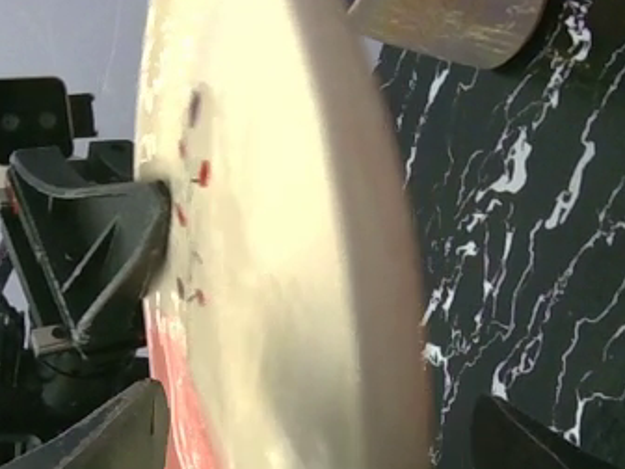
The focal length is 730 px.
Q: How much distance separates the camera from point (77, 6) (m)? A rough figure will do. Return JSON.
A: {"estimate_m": 0.61}
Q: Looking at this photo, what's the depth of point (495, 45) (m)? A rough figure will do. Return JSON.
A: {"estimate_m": 0.45}
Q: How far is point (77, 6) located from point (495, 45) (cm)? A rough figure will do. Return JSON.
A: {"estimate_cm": 35}
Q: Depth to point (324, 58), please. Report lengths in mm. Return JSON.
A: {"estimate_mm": 108}
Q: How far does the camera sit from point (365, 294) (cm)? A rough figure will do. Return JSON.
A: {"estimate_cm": 10}
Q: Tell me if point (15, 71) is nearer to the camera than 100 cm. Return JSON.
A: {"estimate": true}
